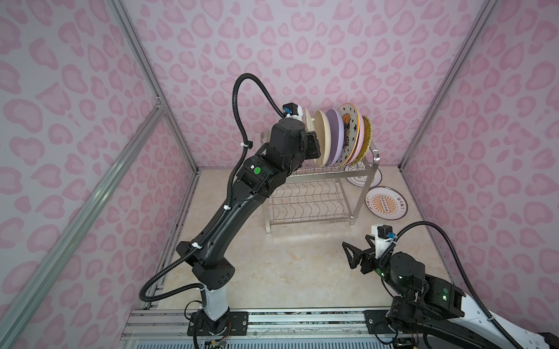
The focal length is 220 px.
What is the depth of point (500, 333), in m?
0.462
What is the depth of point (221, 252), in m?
0.461
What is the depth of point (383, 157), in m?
1.218
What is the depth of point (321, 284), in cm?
83.4
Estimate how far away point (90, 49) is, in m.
0.624
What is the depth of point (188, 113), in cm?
100.5
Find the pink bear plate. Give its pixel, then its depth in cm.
(361, 139), 67.7 cm
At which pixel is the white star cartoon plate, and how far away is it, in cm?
(349, 111), 72.9 cm
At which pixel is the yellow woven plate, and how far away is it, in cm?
(369, 128), 70.1 cm
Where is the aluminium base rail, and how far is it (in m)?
(279, 328), 0.742 m
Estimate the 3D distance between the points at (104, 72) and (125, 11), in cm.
22.4
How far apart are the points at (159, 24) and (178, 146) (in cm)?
51.3
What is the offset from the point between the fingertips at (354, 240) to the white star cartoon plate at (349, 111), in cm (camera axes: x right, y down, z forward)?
-0.9, -42.5, 2.5
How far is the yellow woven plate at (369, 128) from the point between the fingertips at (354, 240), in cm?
36.5
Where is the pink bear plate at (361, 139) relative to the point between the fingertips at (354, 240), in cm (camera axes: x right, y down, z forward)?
1.3, -31.9, -2.7
